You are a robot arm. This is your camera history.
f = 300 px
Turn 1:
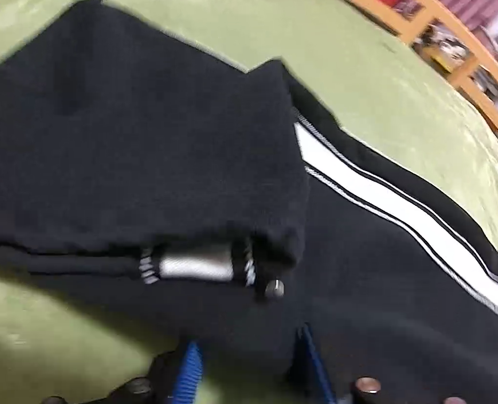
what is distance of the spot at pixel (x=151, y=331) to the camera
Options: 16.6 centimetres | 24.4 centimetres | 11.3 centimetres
11.3 centimetres
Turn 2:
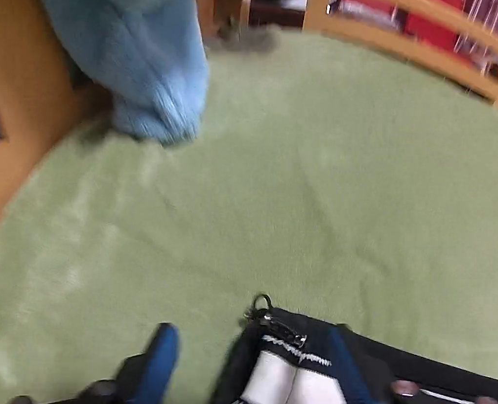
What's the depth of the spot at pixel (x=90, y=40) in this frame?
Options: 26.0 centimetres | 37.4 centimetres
26.0 centimetres
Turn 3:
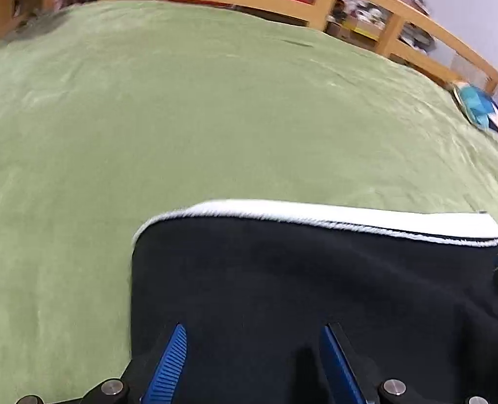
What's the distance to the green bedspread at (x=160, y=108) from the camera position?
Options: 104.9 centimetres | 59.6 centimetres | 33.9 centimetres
33.9 centimetres
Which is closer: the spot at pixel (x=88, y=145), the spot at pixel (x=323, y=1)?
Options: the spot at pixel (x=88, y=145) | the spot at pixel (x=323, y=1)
the spot at pixel (x=88, y=145)
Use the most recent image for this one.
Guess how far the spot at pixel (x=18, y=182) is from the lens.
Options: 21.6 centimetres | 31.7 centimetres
21.6 centimetres
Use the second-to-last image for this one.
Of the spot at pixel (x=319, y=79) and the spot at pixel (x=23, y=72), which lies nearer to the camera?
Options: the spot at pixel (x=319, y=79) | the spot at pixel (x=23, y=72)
the spot at pixel (x=23, y=72)
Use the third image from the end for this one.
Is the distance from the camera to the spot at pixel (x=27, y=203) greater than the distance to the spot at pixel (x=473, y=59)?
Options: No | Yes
No
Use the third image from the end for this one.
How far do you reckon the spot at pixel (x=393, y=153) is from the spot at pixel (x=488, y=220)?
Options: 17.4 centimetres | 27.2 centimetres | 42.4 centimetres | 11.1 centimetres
27.2 centimetres
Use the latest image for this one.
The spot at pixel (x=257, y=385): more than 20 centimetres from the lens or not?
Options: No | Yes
No
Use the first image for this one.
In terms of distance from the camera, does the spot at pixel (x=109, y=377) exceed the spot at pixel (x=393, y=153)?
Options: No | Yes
No
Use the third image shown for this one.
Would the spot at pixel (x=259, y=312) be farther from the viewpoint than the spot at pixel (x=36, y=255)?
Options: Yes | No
No
